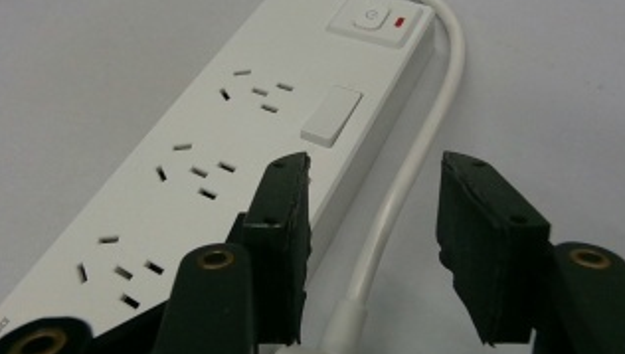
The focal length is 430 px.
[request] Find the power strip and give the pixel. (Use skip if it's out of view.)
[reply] 218,159
